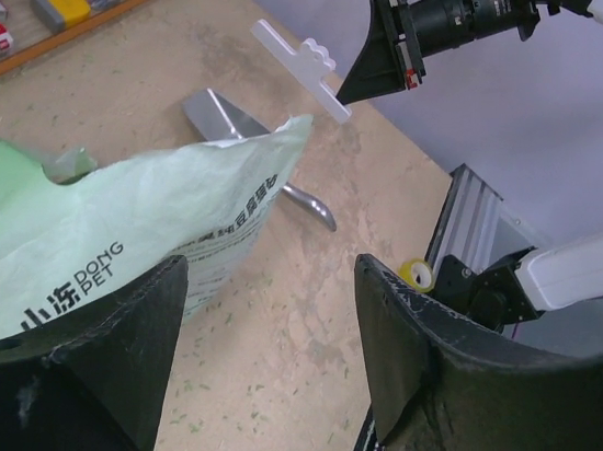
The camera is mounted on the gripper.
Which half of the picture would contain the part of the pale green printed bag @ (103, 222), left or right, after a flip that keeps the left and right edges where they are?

left

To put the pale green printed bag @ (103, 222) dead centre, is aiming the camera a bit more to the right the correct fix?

no

